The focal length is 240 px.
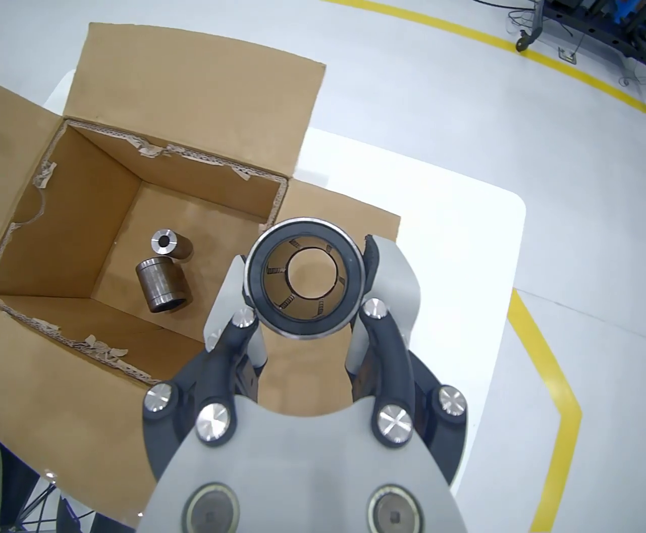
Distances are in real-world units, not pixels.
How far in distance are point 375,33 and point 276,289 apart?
1831mm

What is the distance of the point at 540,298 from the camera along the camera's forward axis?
93.9 centimetres

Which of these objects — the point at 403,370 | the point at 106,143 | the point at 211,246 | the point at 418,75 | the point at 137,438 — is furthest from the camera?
the point at 418,75

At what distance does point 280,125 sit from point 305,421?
0.254 m

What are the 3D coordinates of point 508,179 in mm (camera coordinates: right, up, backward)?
(921, 360, -1066)

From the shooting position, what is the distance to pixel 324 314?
0.323 ft

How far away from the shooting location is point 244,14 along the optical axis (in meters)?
1.385

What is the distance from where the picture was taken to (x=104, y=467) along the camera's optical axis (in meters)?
0.195

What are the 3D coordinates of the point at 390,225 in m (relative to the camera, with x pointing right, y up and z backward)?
(0.075, 0.030, -0.234)

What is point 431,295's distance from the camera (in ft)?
1.239

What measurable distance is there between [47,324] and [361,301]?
332 millimetres

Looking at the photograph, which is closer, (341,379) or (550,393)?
(341,379)

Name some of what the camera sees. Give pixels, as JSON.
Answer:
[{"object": "wheeled cart", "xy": [570, 14]}]

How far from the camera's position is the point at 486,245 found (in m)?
0.388

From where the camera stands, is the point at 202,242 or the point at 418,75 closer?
the point at 202,242

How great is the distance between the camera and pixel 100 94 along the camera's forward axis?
10.26 inches

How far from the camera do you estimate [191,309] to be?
1.227 feet

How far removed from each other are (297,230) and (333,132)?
121.7 cm
